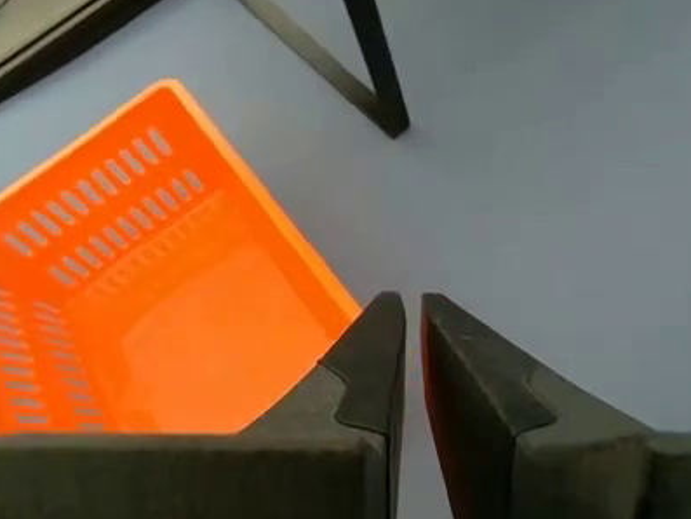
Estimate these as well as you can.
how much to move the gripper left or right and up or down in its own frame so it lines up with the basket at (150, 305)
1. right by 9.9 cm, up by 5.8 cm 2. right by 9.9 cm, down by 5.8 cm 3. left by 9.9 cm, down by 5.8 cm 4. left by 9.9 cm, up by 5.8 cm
3.
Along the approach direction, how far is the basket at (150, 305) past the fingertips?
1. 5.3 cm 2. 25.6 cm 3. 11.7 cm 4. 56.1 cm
3.
